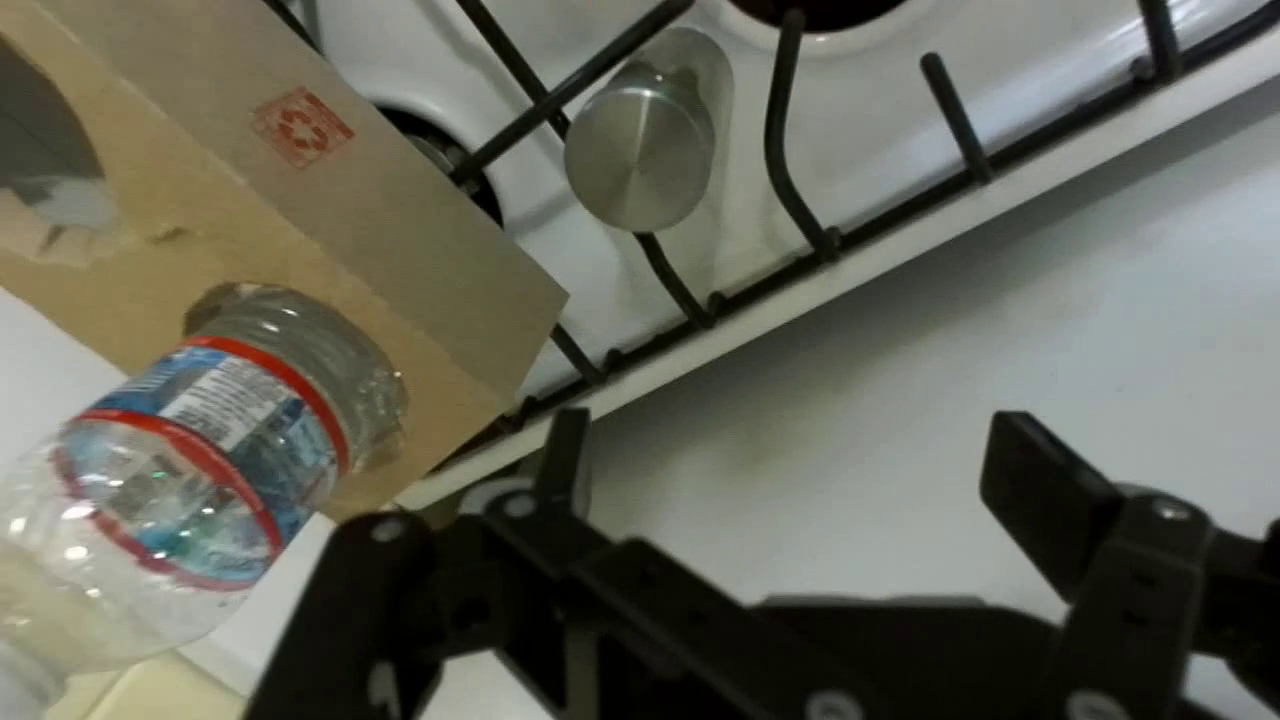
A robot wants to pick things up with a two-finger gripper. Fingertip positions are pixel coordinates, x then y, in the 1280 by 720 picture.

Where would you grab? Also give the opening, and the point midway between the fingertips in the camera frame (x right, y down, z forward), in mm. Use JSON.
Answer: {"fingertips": [[906, 128], [985, 83]], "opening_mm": 28, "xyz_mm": [108, -92, 262]}

